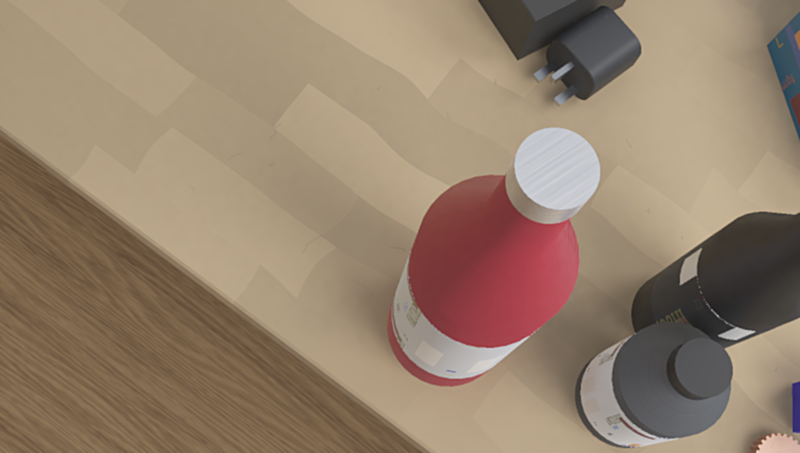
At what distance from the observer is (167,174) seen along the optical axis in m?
0.639

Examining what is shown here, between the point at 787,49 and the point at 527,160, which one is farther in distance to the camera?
the point at 787,49

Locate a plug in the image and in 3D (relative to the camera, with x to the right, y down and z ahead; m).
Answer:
(590, 55), at (0.126, -0.113, 0.645)

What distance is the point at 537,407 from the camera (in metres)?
0.616

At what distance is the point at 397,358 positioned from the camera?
2.009 ft

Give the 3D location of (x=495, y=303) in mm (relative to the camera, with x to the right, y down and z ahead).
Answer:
(41, 33, 418)

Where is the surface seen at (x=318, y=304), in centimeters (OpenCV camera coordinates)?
(-5.2, 5.0, 62.3)

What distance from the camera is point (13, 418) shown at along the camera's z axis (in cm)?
125.0

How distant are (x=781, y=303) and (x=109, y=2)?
47.1 centimetres

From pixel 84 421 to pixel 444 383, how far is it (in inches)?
31.56

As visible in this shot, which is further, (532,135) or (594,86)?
(594,86)

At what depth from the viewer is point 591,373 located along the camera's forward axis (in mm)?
588

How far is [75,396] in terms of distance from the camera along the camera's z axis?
126.4 cm

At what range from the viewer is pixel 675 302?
1.841 ft

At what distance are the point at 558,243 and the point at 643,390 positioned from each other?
0.502ft

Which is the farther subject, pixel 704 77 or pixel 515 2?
pixel 704 77

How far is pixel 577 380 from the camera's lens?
620 millimetres

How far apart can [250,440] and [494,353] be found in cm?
84.1
